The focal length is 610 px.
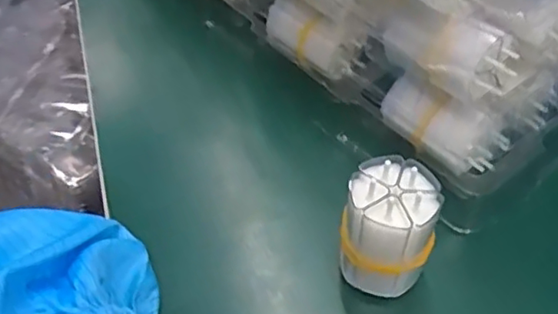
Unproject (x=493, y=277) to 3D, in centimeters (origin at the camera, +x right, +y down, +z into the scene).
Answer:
(10.9, 6.1, 30.8)

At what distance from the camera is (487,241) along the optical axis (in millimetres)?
315

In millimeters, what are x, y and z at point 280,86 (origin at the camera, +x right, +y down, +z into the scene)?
(1, -45, 385)

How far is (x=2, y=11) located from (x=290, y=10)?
1.987 feet

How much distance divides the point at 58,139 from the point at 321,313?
0.490 meters

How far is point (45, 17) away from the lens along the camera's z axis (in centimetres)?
85.3

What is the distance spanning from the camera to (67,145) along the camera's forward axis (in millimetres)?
682

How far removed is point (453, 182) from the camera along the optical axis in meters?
0.322

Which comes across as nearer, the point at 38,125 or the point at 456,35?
the point at 456,35

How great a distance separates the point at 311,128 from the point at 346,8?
0.237ft

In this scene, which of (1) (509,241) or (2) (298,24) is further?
(2) (298,24)

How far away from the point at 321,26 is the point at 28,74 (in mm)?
520

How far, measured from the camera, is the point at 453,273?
12.11 inches

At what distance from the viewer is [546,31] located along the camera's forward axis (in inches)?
12.31

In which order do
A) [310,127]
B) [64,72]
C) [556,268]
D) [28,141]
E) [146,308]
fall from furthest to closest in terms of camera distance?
[64,72] → [28,141] → [310,127] → [556,268] → [146,308]

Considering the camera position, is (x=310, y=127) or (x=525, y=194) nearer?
(x=525, y=194)

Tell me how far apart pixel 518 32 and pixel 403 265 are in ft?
0.434

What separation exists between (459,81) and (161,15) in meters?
0.236

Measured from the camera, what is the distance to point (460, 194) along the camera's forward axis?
0.322m

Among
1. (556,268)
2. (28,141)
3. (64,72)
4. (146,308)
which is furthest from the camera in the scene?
(64,72)

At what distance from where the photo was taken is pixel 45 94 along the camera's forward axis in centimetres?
72.9

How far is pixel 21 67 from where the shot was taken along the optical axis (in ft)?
2.516

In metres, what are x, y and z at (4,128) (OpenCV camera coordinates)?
(-0.313, -0.032, 0.694)
